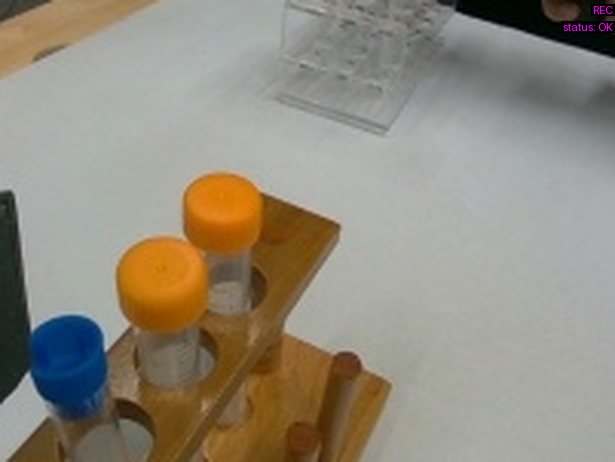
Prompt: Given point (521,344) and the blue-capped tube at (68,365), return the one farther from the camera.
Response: Point (521,344) is more distant.

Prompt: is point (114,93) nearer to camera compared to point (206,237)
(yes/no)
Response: no

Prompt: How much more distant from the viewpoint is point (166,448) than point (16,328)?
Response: 8.1 cm more distance.

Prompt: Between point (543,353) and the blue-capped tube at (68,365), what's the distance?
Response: ~23.7 cm

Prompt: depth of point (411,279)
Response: The depth is 33.7 cm.

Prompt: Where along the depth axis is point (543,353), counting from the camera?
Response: It's 31.2 cm away.

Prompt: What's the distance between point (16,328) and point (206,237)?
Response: Roughly 8.9 cm.

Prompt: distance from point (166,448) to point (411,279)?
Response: About 19.5 cm apart.

